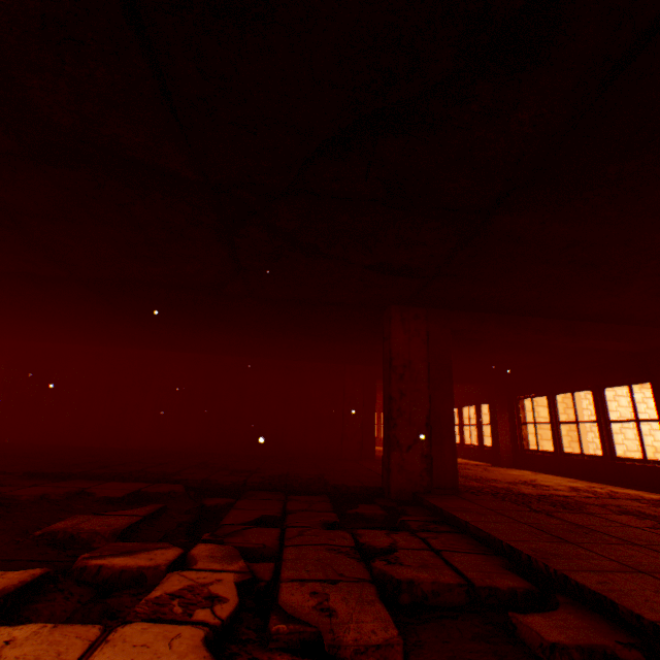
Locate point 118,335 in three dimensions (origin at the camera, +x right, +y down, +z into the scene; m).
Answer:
(-5.18, 0.14, 8.07)

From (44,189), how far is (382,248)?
3.30m

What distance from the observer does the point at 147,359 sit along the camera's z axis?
9.42 metres

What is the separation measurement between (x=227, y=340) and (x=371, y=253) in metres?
5.32

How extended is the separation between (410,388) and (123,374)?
8.26 meters

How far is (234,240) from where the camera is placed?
11.9 feet

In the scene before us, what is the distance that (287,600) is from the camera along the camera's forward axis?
1.59m

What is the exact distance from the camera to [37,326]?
7.63 meters

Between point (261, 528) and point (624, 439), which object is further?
point (624, 439)

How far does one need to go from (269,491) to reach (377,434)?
15.7 metres

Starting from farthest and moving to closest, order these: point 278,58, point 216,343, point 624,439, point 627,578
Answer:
point 624,439
point 216,343
point 627,578
point 278,58

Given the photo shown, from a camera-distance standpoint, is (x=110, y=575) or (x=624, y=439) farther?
(x=624, y=439)

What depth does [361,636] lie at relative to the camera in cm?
135

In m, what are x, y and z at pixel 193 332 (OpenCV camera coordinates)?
(-3.07, 0.06, 7.41)

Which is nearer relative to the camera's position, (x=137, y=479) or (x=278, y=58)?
(x=278, y=58)

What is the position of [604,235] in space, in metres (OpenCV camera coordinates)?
(2.64, -0.91, 3.18)

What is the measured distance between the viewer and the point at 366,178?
105 inches

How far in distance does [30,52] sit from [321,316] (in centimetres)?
455

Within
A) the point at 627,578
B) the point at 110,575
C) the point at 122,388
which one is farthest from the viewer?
the point at 122,388

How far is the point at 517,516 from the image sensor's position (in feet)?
10.8

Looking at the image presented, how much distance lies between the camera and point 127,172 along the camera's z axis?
9.16 ft

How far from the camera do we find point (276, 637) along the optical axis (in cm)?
130

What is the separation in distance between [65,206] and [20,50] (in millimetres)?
2007
